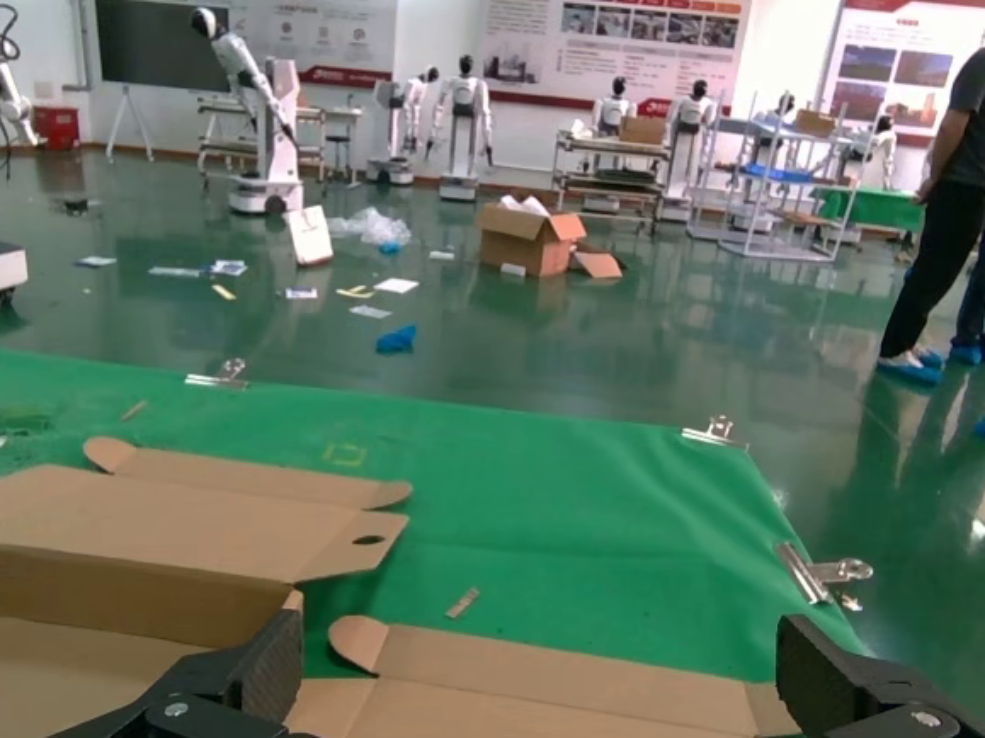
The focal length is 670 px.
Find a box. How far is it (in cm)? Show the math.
Location: (533, 242)
Opposite edges: (481, 235), (570, 247)
Size in pixels = √((570 - 481)² + (247 - 235)²) = 90 px
Actual size ≈ 62.7 cm
Depth = focal length × actual size / size in pixels = 670 × 62.7 / 90 = 466.8 cm
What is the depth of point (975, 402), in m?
3.157
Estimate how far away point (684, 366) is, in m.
3.254
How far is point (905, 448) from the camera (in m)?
2.624
